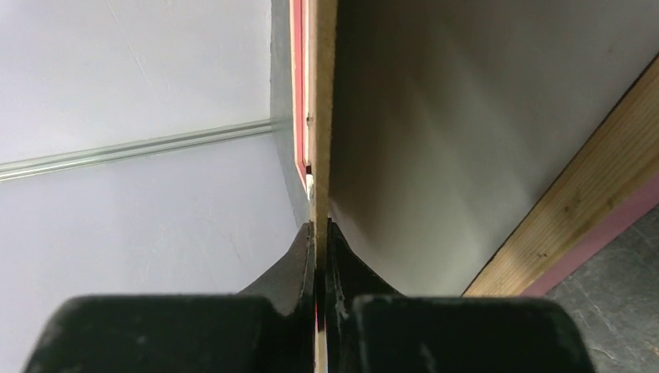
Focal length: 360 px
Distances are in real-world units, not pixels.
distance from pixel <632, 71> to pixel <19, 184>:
1083 mm.
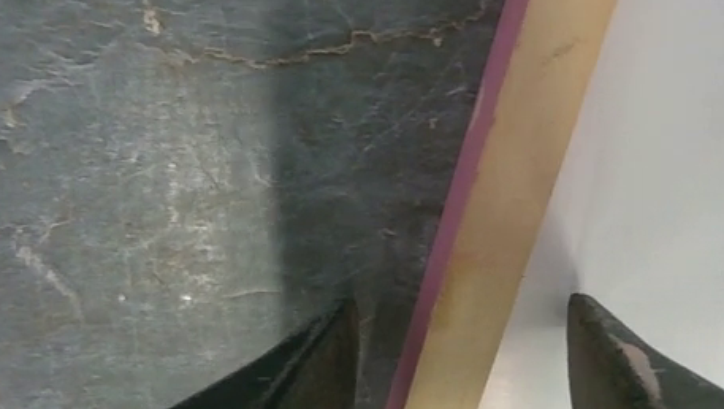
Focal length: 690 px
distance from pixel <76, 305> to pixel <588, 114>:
113 mm.
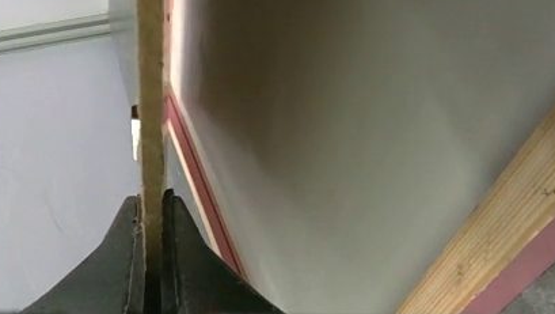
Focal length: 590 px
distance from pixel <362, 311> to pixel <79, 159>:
722 mm.
